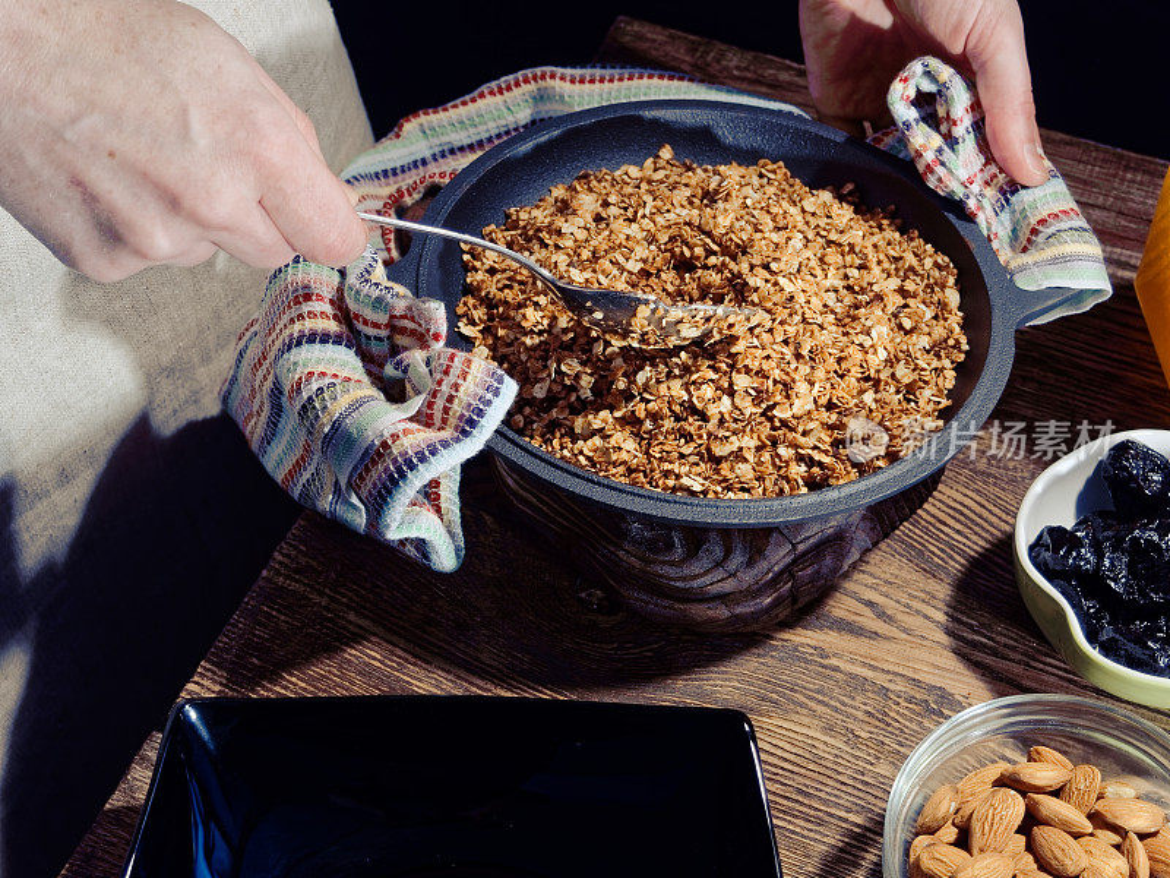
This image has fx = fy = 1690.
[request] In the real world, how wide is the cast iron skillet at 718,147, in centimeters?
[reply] 26 cm
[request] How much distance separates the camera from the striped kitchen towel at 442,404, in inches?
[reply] 26 in
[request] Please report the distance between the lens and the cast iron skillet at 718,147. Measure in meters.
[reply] 0.78 m
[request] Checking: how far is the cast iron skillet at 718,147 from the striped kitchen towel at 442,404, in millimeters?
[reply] 206 mm
